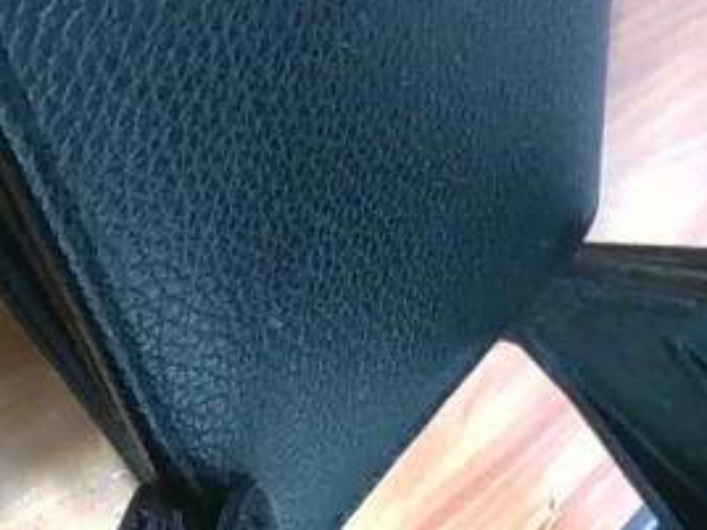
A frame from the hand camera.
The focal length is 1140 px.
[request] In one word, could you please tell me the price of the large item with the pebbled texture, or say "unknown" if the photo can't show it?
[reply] Unknown
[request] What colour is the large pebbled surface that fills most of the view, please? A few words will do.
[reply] Dark blue-green
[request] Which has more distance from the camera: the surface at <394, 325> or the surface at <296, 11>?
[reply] the surface at <394, 325>
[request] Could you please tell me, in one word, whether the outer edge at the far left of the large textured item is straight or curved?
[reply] Straight
